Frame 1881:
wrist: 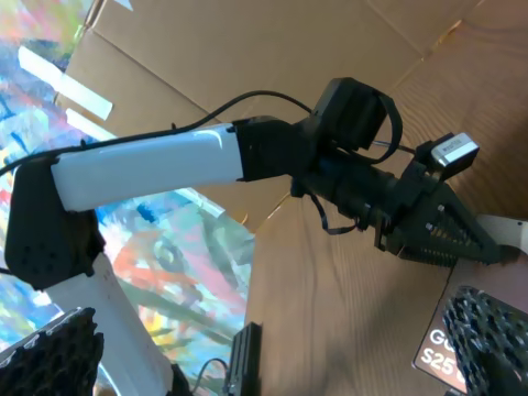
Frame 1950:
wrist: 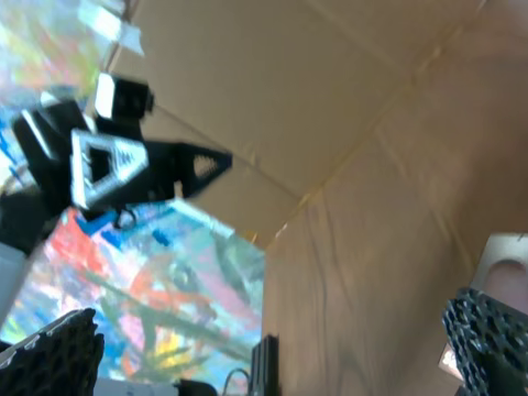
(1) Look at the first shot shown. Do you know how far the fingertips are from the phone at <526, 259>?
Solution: 12.8 in
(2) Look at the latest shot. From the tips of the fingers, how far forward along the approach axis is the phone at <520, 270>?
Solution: 8.8 in
